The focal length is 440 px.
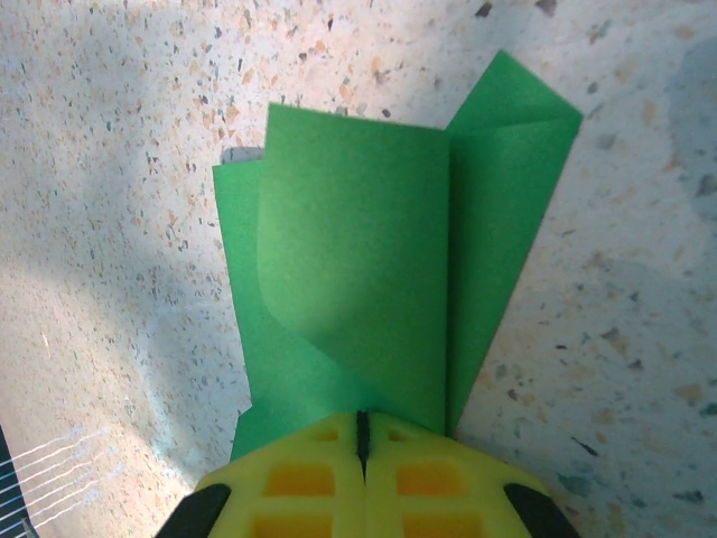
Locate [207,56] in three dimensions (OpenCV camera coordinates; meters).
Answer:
(-0.036, -0.051, 0.101)

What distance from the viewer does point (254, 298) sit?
0.353 ft

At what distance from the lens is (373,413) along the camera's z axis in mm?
88

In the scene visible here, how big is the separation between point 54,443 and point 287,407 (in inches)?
13.06

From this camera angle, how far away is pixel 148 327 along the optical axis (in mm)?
161

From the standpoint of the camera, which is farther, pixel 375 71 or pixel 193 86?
pixel 193 86

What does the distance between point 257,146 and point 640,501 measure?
9.4 cm

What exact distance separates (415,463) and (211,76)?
3.70 inches

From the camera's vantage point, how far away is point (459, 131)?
66 millimetres

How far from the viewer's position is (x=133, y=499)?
22.8cm

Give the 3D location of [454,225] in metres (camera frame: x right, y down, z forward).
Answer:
(0.015, -0.007, 0.069)

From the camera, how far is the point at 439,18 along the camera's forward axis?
6.4cm

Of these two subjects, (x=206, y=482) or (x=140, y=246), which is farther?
(x=140, y=246)

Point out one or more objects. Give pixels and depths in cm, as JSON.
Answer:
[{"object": "paper", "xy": [370, 247], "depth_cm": 6.6}]

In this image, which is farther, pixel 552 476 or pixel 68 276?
pixel 68 276

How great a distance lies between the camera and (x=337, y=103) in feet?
0.262

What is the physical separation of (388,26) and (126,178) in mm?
112

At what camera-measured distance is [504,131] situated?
6.0cm
